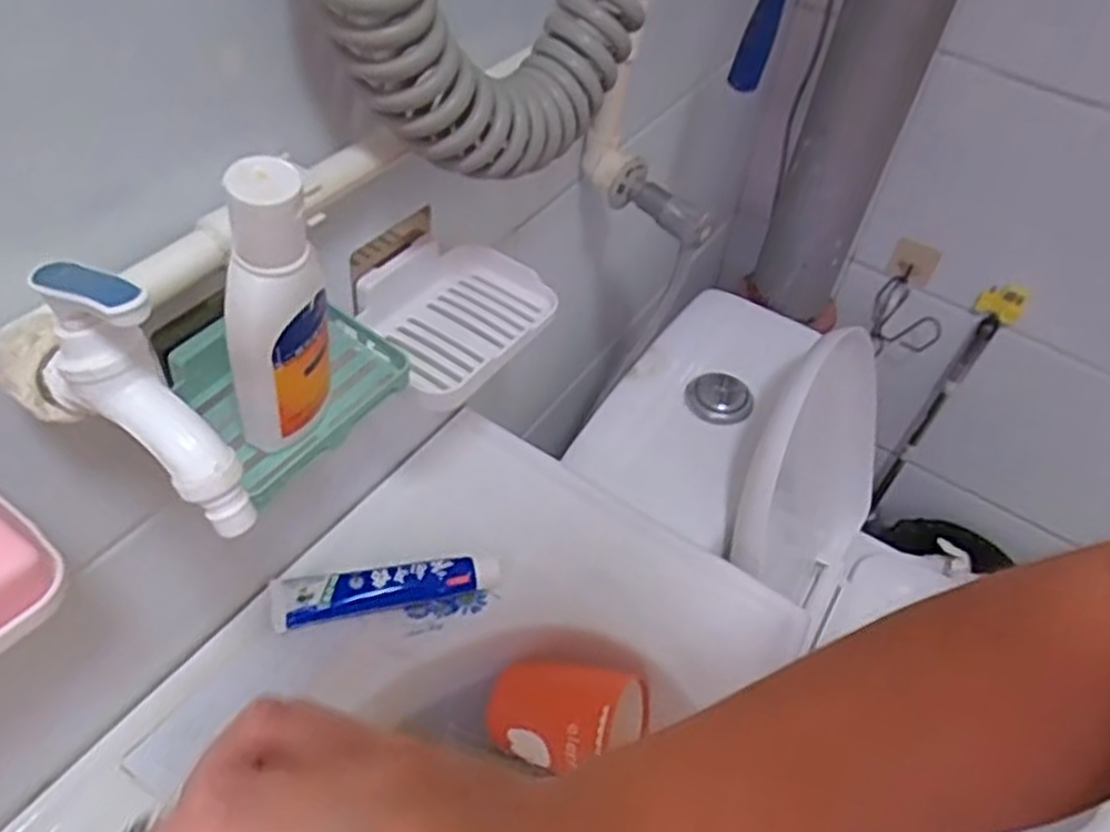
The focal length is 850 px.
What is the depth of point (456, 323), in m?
0.55
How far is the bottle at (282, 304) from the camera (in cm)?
38.6
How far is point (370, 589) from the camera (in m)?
0.62
